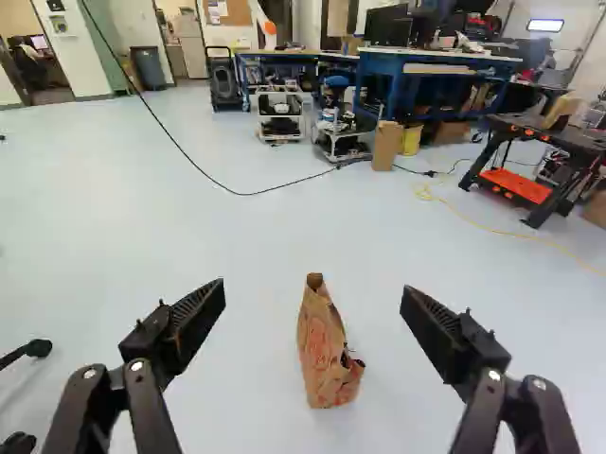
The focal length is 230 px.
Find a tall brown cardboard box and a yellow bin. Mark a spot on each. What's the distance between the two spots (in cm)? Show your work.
Tall brown cardboard box: at (386, 147), depth ≈ 223.3 cm
Yellow bin: at (412, 141), depth ≈ 263.6 cm
Difference across the image ≈ 49.4 cm
Depth difference = 263.6 - 223.3 = 40.3 cm
Distance = √(difference across the image² + depth difference²) = √(49.4² + 40.3²) = 63.8 cm
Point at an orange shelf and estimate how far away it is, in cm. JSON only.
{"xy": [517, 185], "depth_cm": 188.4}
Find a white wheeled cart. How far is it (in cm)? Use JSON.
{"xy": [281, 115], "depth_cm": 261.9}
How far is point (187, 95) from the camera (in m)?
5.21
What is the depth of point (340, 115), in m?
2.56
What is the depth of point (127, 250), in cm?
138.9
